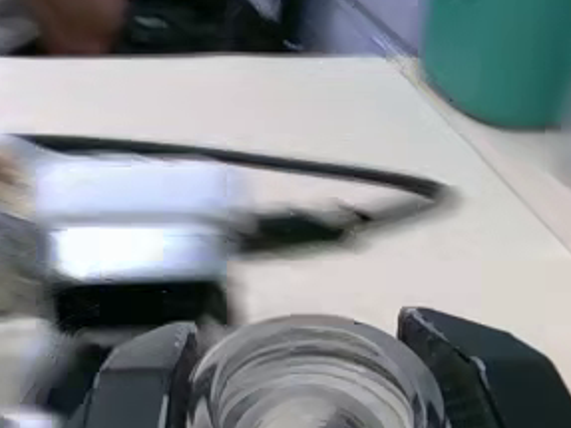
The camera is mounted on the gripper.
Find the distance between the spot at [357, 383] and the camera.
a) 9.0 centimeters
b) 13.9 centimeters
a
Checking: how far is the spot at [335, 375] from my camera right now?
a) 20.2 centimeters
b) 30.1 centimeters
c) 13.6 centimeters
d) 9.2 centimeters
d
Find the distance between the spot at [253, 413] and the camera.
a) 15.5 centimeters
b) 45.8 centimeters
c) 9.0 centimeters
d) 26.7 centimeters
c
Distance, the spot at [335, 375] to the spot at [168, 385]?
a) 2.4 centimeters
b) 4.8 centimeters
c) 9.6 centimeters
a
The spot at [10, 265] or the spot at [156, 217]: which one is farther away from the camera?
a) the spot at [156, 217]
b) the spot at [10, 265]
b
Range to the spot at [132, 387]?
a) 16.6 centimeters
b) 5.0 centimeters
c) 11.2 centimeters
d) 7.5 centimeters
d
